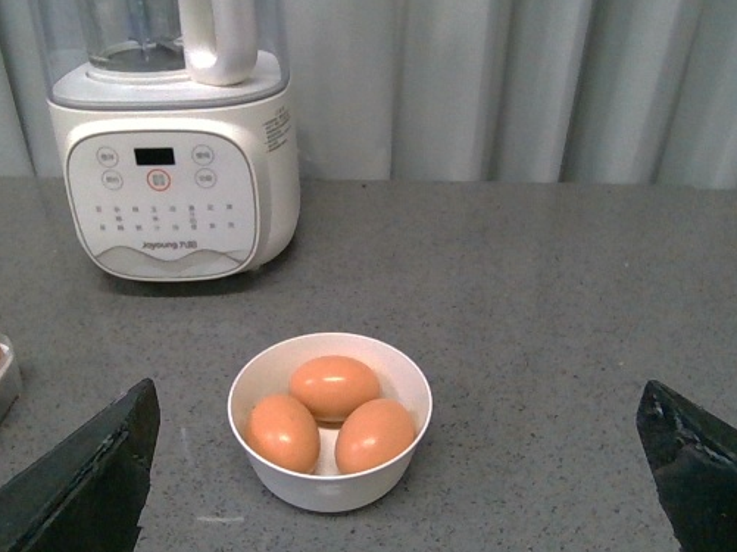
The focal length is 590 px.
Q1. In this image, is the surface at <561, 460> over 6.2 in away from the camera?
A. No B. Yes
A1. B. Yes

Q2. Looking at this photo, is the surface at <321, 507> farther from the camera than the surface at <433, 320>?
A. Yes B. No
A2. B. No

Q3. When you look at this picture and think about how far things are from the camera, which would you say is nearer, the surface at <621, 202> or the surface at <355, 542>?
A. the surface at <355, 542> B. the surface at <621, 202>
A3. A. the surface at <355, 542>

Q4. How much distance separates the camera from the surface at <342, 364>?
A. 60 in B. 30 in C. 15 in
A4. C. 15 in

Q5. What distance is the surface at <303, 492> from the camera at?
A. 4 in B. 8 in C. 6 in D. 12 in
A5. D. 12 in

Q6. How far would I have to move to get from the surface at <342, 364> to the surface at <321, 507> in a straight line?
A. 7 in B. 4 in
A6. B. 4 in

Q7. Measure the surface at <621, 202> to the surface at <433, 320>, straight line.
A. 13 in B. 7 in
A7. A. 13 in

